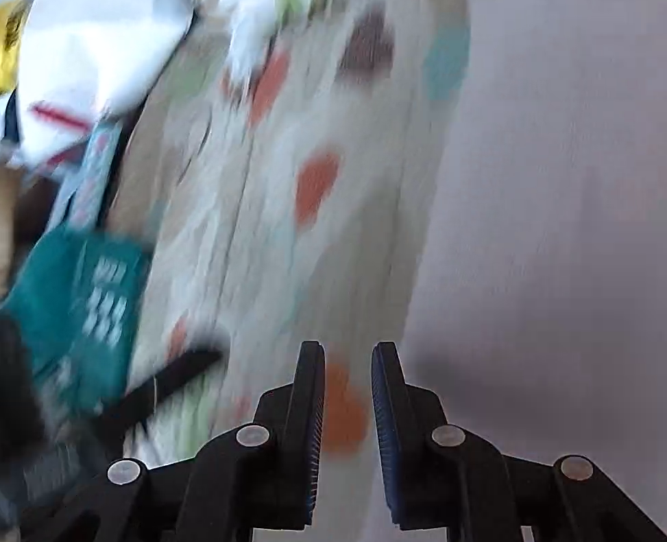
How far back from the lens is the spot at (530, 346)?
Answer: roughly 136 millimetres
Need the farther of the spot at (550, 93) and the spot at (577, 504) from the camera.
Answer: the spot at (550, 93)
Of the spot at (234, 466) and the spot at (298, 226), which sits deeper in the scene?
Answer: the spot at (298, 226)
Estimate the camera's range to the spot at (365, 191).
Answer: roughly 259 millimetres
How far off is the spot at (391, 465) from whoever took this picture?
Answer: roughly 75 millimetres
